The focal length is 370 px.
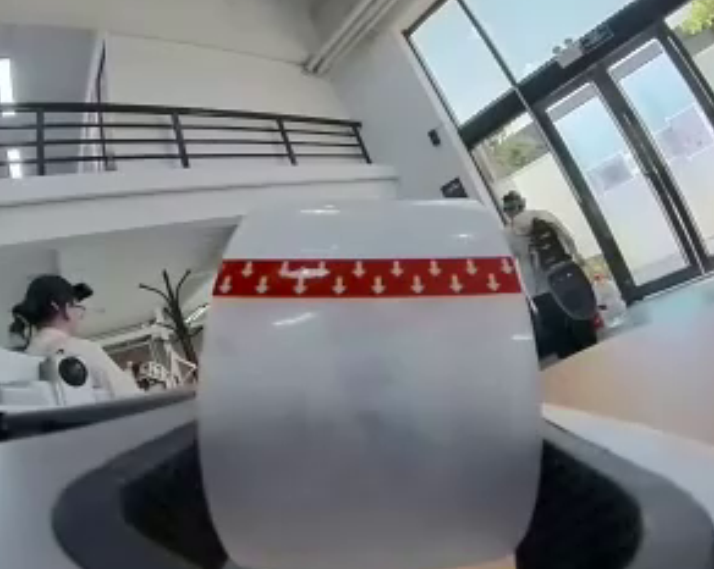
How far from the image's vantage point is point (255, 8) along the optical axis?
14.165 feet

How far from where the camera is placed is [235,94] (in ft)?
13.081

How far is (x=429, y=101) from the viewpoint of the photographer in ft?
13.223

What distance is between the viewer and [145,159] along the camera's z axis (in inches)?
124.28

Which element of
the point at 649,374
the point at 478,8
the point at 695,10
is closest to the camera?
the point at 649,374

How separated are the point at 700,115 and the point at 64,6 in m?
6.752

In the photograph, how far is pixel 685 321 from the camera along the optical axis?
76.4 centimetres

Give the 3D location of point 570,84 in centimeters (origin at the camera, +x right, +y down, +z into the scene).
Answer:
(221.1, -201.5, 309.9)

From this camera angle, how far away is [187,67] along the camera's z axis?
3.717 metres

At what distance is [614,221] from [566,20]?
7.235 ft

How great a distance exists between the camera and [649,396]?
2.014 ft

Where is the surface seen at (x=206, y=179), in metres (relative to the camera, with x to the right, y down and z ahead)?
(-1.341, -0.897, 3.075)

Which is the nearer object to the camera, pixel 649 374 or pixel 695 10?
pixel 649 374

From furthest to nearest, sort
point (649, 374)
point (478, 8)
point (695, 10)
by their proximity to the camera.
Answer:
point (478, 8) → point (695, 10) → point (649, 374)

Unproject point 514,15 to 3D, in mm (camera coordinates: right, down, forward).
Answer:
(1779, -3002, 3287)

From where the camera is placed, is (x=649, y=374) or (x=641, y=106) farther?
(x=641, y=106)

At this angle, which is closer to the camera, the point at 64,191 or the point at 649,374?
the point at 649,374

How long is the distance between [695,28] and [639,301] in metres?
2.755

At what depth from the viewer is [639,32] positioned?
2.450 meters

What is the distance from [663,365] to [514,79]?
153.45 inches

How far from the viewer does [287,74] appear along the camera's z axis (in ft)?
15.020

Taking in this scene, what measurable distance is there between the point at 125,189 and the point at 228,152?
129.5cm

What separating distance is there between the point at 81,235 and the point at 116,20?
2.863m
